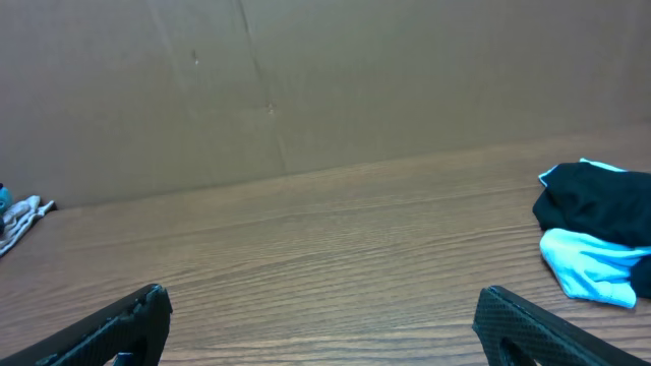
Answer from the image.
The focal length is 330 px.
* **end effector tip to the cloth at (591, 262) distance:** 312 mm.
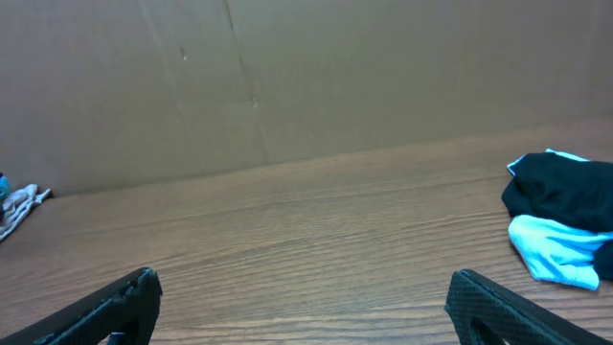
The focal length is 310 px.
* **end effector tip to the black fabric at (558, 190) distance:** 368 mm.
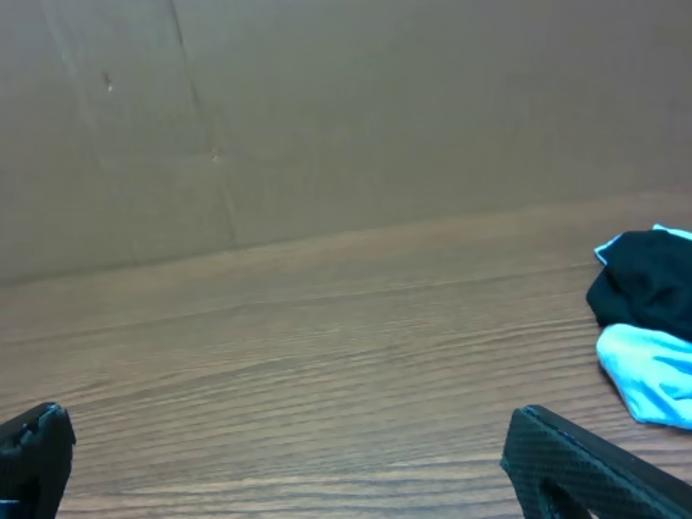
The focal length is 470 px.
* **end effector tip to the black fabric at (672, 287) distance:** 367 mm.
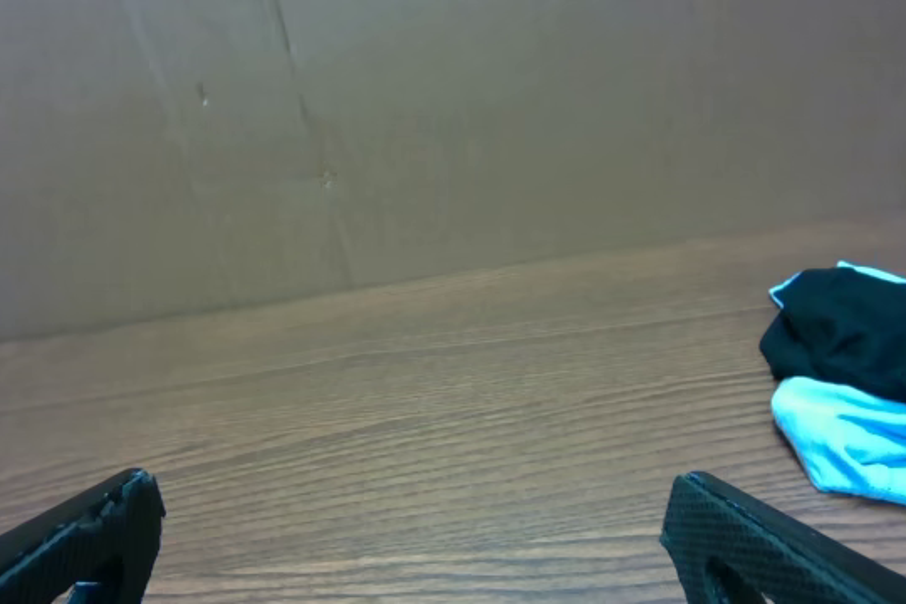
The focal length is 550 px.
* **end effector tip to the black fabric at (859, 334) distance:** 367 mm.
